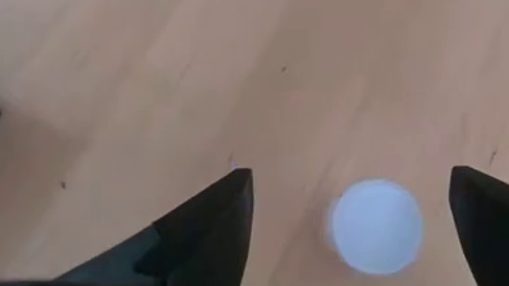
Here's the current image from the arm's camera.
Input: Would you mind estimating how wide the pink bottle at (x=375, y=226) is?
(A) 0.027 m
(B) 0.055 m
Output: A
